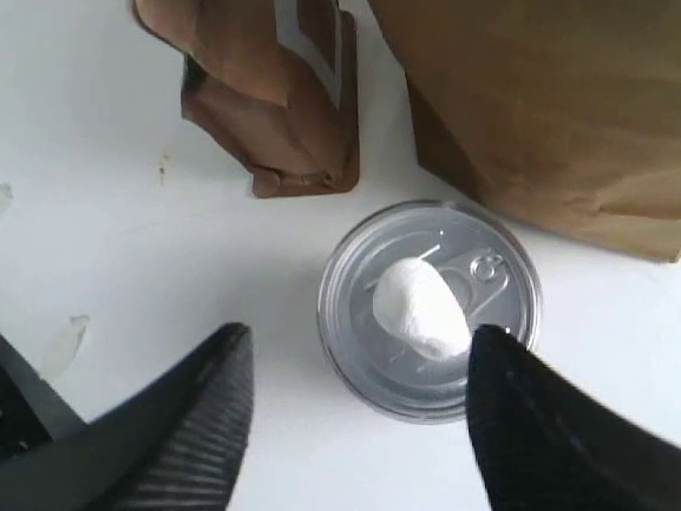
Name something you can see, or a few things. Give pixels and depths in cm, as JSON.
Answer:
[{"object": "silver can", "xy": [361, 283], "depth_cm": 20.4}]

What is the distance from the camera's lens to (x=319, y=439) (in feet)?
1.023

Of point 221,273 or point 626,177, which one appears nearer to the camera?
point 626,177

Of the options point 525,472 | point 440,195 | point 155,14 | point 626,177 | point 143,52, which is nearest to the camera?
point 525,472

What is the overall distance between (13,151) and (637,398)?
407 mm

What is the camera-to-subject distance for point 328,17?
29.4 centimetres

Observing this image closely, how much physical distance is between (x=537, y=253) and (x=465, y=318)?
0.127 metres

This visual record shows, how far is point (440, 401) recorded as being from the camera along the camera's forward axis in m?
0.189

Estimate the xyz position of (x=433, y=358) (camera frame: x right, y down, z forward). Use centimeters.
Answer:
(3.0, 3.2, 18.5)

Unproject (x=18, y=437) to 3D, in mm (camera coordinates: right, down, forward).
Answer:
(-188, 106, 351)

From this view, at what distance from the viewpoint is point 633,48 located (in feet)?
0.461

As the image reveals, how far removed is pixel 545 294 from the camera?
299 millimetres

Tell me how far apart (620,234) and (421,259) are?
0.118m

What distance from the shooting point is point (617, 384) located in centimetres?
28.3

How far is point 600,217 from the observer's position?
0.253m

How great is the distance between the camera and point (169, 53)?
0.390 metres

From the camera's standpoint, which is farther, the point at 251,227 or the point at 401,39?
the point at 251,227

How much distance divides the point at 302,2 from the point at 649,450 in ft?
0.811
